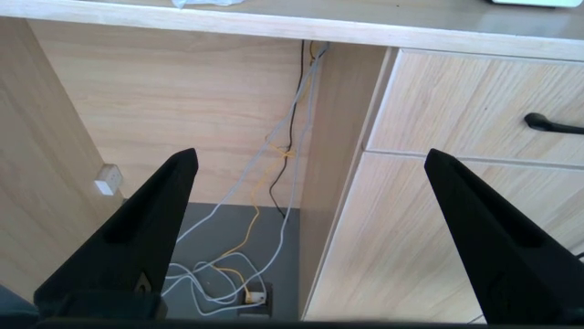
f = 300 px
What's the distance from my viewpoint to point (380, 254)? 0.516m
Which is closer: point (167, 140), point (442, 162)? point (442, 162)
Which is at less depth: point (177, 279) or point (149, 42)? point (149, 42)
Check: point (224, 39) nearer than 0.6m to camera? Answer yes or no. no
